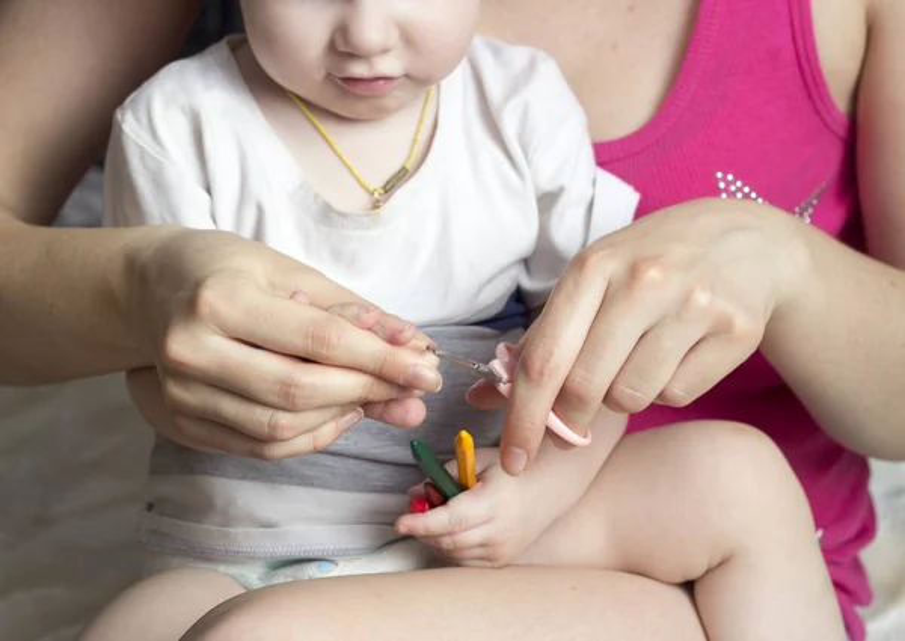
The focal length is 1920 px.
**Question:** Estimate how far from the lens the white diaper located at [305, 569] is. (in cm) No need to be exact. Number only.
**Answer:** 86

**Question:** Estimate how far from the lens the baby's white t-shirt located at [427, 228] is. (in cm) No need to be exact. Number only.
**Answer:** 91

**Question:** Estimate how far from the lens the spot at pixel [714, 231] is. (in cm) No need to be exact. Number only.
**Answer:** 81

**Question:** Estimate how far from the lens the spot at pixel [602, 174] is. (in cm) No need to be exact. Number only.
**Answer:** 94

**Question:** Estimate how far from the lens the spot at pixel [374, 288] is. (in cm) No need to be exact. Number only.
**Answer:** 90

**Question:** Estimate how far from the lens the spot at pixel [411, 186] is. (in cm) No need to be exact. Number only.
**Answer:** 90

